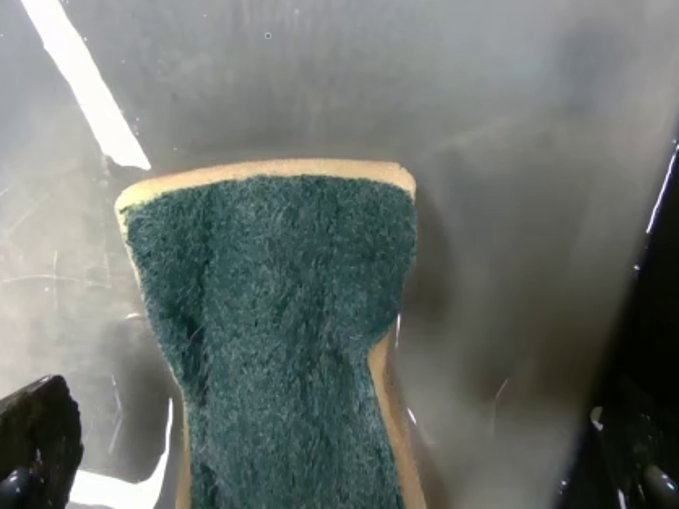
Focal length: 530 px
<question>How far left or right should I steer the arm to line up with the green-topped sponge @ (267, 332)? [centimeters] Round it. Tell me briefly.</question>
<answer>Taken left-right from the claw, the green-topped sponge @ (267, 332) is located 1 cm to the left.</answer>
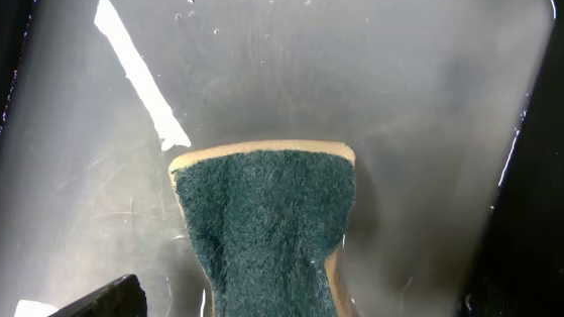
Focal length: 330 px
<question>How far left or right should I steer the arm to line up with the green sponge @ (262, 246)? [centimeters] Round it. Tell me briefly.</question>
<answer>Taken left-right from the claw, the green sponge @ (262, 246) is located 1 cm to the left.</answer>
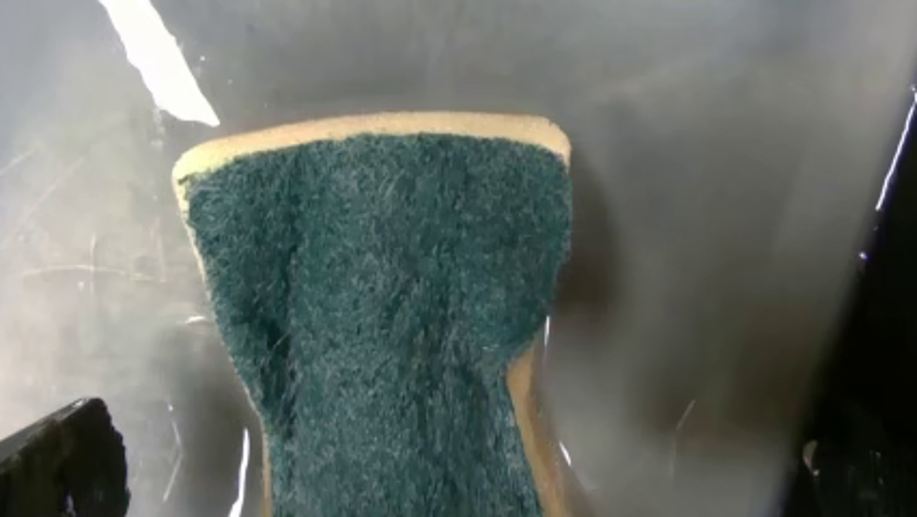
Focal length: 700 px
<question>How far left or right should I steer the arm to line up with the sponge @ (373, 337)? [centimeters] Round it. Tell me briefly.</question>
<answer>Taken left-right from the claw, the sponge @ (373, 337) is located 1 cm to the left.</answer>
